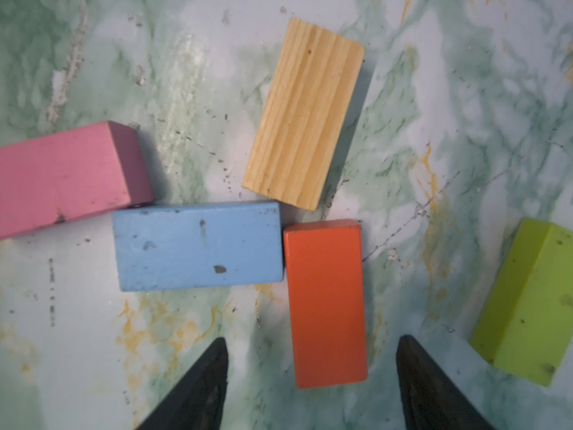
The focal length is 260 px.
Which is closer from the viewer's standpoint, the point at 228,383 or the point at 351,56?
the point at 351,56

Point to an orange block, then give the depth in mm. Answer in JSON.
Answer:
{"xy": [325, 302], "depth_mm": 101}

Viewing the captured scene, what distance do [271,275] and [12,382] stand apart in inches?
4.68

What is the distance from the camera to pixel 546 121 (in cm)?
10.6

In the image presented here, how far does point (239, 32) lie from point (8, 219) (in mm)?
104

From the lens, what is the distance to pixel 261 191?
3.86 inches

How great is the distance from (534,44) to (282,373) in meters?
0.175

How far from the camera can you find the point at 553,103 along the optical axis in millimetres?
105

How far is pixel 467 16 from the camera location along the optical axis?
10.1 cm

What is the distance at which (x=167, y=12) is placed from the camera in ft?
0.335

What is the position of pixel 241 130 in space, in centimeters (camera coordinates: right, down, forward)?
(-1.8, -3.3, 10.8)

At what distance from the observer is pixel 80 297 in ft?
0.383

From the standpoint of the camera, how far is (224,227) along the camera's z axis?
99 mm

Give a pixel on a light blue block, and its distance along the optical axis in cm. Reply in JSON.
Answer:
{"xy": [199, 246], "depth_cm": 10.0}

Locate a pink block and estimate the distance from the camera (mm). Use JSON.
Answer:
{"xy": [40, 182], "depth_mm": 96}

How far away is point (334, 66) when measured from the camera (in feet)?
0.299

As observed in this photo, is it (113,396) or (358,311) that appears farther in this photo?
(113,396)

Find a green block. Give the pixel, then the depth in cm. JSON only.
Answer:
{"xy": [539, 302], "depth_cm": 10.0}

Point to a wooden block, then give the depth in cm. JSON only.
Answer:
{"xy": [304, 112], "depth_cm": 9.3}

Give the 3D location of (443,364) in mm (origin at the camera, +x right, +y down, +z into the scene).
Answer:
(74, 65, 119)

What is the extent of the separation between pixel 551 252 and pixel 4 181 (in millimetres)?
205
